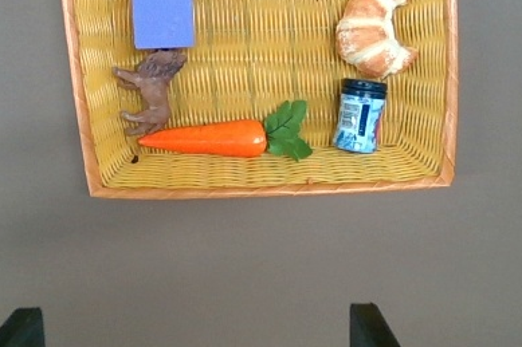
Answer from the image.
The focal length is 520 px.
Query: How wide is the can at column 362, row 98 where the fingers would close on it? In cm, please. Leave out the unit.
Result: 4.5
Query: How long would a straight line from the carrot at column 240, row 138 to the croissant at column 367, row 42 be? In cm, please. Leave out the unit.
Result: 17.1
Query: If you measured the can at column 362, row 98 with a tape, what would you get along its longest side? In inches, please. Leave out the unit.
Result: 3.1
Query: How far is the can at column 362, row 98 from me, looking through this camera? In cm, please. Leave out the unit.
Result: 56.3
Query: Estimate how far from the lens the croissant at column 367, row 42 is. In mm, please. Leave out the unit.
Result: 552
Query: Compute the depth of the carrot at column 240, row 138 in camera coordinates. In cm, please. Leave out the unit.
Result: 58.0
